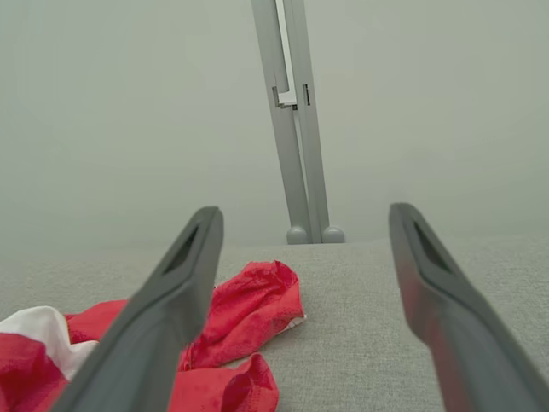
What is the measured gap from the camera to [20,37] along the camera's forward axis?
76.9 cm

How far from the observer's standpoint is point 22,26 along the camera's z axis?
76.1 centimetres

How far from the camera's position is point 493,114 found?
635mm

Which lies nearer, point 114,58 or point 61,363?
point 61,363

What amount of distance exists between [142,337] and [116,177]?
835mm

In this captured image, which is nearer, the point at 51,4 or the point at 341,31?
the point at 341,31

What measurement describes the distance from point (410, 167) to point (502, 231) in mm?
194

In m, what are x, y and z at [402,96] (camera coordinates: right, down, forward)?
(0.205, -0.175, 0.655)

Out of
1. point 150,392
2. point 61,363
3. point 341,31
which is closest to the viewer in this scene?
point 150,392

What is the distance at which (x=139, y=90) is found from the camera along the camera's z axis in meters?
0.761

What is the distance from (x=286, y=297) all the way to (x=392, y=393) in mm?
101

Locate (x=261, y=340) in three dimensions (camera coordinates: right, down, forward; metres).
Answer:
(-0.010, 0.100, 0.320)

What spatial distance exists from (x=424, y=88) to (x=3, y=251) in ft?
3.262

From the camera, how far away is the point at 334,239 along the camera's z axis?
78.0cm

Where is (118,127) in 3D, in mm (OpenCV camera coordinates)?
(-296, -151, 803)

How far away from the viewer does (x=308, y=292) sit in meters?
0.388

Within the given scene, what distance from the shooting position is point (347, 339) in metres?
0.322

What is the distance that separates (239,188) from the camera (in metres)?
0.799

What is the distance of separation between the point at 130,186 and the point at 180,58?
0.932 feet

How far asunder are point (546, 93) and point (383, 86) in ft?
0.797

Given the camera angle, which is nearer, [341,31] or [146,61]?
[341,31]

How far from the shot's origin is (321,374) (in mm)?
297

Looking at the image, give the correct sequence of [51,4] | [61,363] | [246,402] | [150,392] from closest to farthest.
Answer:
[150,392]
[246,402]
[61,363]
[51,4]
